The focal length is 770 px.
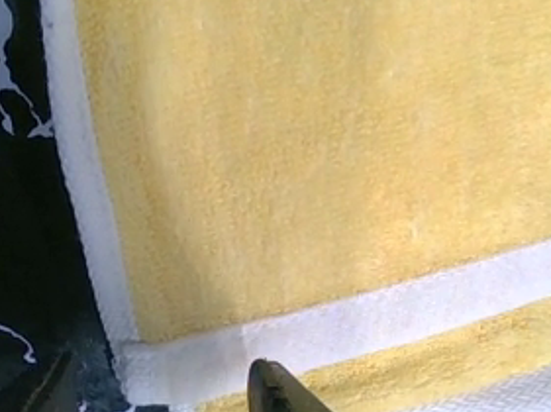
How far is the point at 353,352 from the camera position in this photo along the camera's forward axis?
0.173 m

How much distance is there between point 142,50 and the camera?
134 millimetres

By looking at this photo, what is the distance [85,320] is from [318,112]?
0.062 metres

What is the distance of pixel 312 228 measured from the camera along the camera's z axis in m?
0.159

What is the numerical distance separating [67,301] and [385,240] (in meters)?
0.068

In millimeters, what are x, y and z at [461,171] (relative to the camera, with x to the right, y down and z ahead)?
(38, -7, 167)

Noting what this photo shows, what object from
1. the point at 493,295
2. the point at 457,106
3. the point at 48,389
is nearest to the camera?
the point at 48,389

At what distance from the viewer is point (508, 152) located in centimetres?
17.0

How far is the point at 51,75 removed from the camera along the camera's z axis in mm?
124

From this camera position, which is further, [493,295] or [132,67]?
[493,295]

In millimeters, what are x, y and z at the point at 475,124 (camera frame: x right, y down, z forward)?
(40, -16, 165)

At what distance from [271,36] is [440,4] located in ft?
0.109

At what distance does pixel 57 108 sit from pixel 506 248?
105mm

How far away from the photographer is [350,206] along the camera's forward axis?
16.1cm

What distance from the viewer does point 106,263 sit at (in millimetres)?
142

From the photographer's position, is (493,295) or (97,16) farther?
(493,295)

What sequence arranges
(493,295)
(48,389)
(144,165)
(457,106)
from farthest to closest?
(493,295) > (457,106) > (144,165) > (48,389)

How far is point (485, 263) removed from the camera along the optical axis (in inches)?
7.00

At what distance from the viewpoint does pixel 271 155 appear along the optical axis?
151 mm

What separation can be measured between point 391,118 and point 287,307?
4.3cm

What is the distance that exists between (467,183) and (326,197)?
32 millimetres

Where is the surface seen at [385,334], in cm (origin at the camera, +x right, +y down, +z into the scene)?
(2.4, 2.9, 17.5)
